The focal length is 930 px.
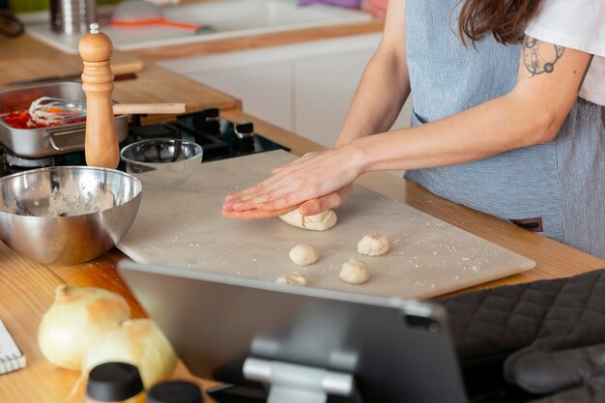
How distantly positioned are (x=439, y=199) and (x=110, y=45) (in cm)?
58

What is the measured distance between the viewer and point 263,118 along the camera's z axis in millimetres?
2740

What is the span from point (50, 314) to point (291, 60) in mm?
1909

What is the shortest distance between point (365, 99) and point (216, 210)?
402 millimetres

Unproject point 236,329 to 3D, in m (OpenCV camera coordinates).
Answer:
(-0.06, 0.11, 0.82)

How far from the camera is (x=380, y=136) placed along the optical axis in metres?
1.38

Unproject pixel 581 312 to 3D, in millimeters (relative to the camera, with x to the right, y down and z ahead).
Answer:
(291, 116, 977)

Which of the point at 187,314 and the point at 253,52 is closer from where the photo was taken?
the point at 187,314

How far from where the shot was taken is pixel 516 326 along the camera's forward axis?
3.11 feet

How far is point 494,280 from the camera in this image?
119 cm

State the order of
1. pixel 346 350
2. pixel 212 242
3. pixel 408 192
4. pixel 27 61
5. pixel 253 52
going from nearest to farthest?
pixel 346 350 → pixel 212 242 → pixel 408 192 → pixel 27 61 → pixel 253 52

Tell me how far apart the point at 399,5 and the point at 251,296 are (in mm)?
1009

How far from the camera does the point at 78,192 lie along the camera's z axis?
1304 millimetres

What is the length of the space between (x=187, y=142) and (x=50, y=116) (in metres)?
0.28

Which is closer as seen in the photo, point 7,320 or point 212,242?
point 7,320

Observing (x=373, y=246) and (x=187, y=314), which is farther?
(x=373, y=246)

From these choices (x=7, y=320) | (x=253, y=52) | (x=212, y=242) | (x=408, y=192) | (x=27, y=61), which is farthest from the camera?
(x=253, y=52)

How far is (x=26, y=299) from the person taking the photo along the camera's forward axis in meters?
1.14

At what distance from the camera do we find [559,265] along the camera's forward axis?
1240 millimetres

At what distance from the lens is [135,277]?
822 millimetres

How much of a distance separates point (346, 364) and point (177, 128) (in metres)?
1.04

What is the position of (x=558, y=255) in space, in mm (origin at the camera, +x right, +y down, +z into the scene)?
(349, 74, 1274)

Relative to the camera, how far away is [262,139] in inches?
69.1
